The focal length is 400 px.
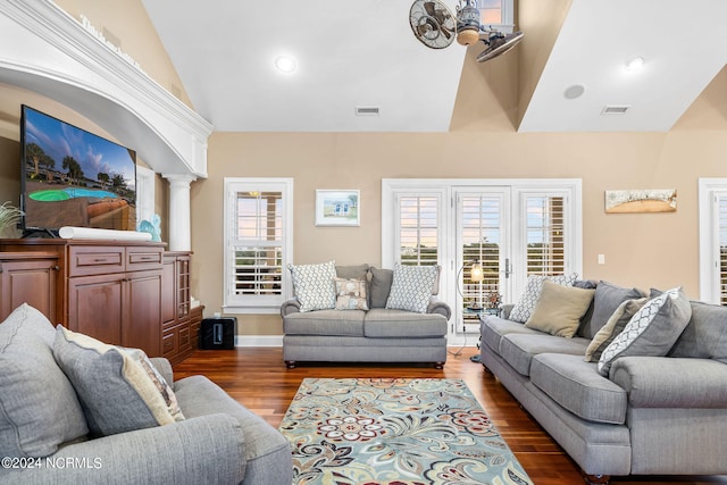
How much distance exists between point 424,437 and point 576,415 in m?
0.93

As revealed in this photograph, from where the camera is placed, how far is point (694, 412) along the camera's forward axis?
204cm

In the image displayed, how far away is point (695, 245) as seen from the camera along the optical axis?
16.4 feet

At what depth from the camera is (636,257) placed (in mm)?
5047

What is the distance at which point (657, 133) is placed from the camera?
504 centimetres

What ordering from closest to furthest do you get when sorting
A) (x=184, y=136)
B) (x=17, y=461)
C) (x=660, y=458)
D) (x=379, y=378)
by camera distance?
(x=17, y=461), (x=660, y=458), (x=379, y=378), (x=184, y=136)

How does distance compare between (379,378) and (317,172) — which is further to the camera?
(317,172)

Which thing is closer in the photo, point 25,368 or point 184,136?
point 25,368

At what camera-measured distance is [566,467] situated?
229cm

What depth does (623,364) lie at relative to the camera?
211 centimetres

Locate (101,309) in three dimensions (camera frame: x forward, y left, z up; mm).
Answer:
(3082, 1995, -511)

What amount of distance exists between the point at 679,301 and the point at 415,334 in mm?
2340

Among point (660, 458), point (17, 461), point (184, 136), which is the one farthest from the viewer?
point (184, 136)

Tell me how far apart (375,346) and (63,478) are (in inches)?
126

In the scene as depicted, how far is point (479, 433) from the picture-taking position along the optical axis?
8.80 feet

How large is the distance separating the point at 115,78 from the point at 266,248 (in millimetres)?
2457

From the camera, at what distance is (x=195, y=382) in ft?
6.88

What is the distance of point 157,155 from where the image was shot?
14.6 feet

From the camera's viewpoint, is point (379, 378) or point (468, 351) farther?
point (468, 351)

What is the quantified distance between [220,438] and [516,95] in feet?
16.7

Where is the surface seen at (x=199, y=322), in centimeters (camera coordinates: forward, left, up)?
(499, 203, -98)

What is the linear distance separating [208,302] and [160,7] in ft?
10.9

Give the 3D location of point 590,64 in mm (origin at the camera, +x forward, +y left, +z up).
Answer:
(4215, -2362, 1859)
